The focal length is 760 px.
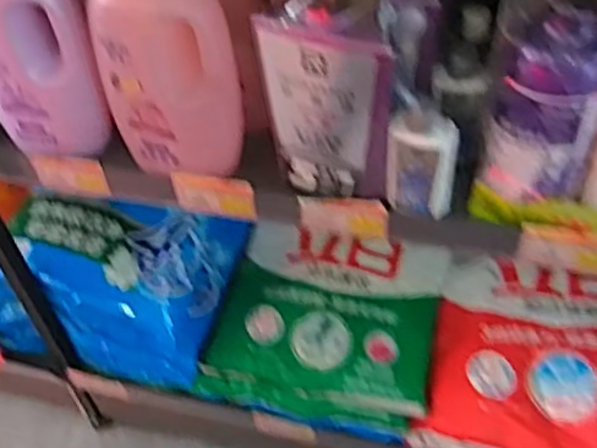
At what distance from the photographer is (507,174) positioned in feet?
1.958

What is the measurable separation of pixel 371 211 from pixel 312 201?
0.052 metres

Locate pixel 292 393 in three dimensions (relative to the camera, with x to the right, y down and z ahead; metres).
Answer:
(-0.006, 0.192, 0.864)

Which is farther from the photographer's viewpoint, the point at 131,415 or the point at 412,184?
the point at 131,415

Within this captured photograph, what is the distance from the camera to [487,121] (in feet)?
1.917

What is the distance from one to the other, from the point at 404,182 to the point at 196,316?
0.373 meters

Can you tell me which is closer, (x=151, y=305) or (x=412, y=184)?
(x=412, y=184)

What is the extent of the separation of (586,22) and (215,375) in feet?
1.831

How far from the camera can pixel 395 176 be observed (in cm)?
62.0

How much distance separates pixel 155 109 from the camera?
2.032ft

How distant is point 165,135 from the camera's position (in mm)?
639

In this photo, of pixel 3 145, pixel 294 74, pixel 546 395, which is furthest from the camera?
pixel 546 395

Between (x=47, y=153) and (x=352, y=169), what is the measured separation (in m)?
0.288

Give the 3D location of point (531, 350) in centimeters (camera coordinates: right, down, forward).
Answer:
(25.8, 14.0, 85.8)

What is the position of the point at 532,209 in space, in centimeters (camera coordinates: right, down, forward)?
(18.3, -1.1, 60.5)

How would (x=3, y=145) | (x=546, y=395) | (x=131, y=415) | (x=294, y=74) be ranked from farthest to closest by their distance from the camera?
(x=131, y=415) → (x=546, y=395) → (x=3, y=145) → (x=294, y=74)

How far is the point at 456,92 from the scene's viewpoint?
62.4 centimetres

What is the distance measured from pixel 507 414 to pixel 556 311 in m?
0.135

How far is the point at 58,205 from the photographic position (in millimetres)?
887

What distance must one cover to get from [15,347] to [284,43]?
0.593 meters

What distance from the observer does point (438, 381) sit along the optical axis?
2.826 ft

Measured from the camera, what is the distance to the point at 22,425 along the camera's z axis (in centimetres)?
110.4

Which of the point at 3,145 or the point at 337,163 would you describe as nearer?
the point at 337,163
